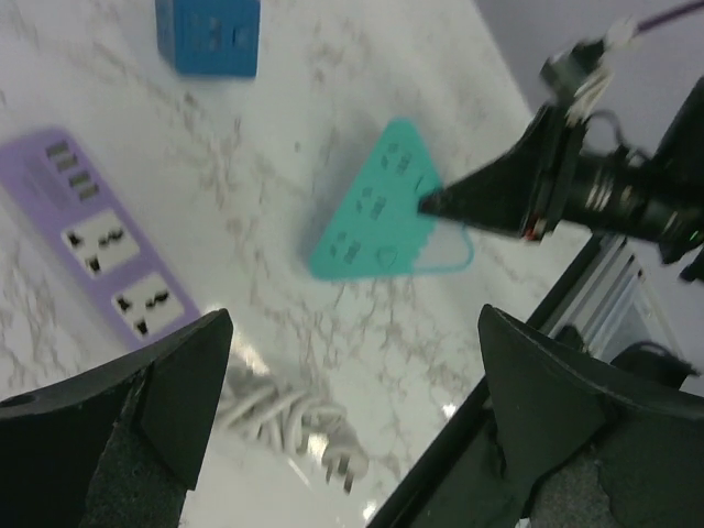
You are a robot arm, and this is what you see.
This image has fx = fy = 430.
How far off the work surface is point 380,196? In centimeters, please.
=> 6.8
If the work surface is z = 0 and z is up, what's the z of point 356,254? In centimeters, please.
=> 5.4
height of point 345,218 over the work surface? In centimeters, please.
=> 5.1
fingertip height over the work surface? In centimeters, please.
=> 21.8
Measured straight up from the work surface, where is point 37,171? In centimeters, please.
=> 3.2
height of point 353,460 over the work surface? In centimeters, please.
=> 6.2
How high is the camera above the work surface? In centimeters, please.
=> 34.7
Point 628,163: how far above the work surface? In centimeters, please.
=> 19.1
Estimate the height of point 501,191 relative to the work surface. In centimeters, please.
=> 13.6
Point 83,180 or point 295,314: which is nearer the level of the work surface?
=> point 295,314
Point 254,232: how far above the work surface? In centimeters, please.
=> 0.0
